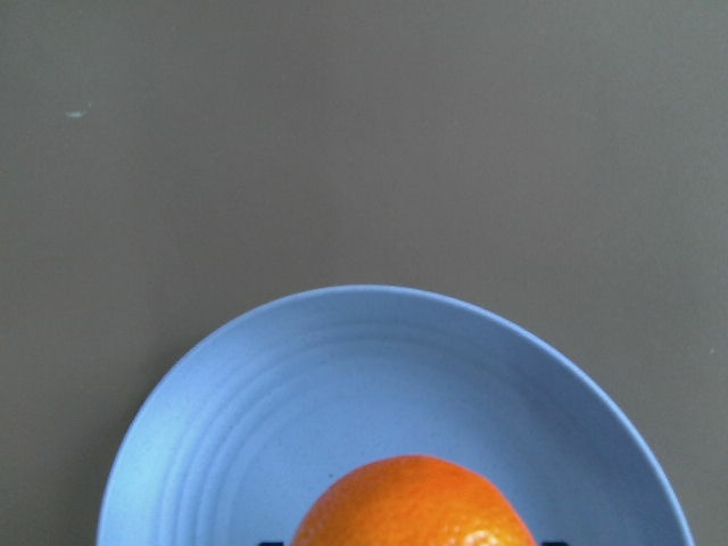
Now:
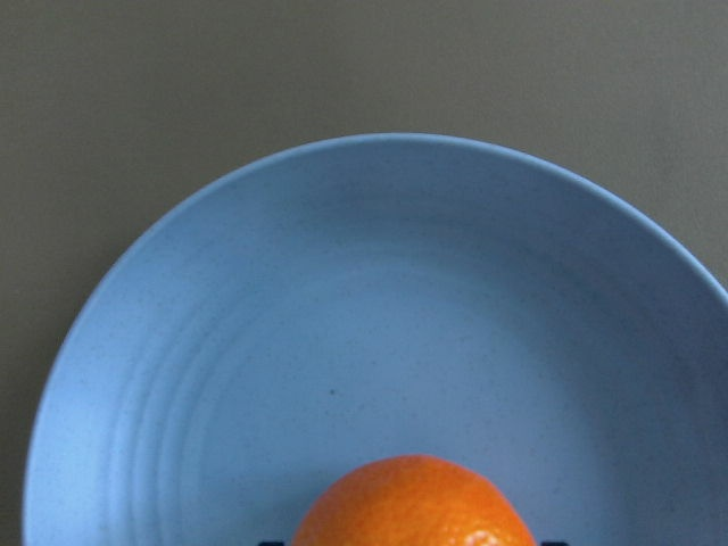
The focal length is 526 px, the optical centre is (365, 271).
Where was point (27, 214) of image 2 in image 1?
[88, 324]
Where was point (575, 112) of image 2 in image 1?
[519, 247]
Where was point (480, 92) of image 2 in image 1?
[443, 231]
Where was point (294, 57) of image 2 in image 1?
[295, 199]
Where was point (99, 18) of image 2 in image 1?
[140, 165]
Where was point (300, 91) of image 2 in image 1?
[301, 227]
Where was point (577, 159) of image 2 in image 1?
[521, 287]
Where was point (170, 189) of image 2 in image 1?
[200, 306]
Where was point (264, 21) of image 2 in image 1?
[271, 169]
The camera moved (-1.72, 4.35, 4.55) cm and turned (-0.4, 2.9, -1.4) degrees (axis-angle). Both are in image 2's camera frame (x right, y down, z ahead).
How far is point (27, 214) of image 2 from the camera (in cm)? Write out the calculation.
Same point in image 1: (88, 324)
Lens distortion: small
With the camera's turn undone = (88, 324) rotated by (0.4, -2.9, 1.4) degrees = (52, 314)
Parallax in y = 314 - 214 = 100 px
Pixels from centre = 314 - 271 = 43 px
Depth = (focal length · move down - pixels from centre · move ahead) / parallax = (526 · 4.35 - 43 · 4.55) / 100 = (2288.1 - 195.65) / 100 = 2092.45 / 100 = 20.9 cm
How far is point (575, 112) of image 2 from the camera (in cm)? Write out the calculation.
Same point in image 1: (519, 247)
Lens distortion: small
With the camera's turn undone = (519, 247) rotated by (0.4, -2.9, 1.4) degrees = (491, 247)
Parallax in y = 247 - 112 = 135 px
Pixels from centre = 247 - 271 = -24 px
Depth = (focal length · move down - pixels from centre · move ahead) / parallax = (526 · 4.35 - (-24) · 4.55) / 135 = (2288.1 - (-109.2)) / 135 = 2397.3 / 135 = 17.8 cm
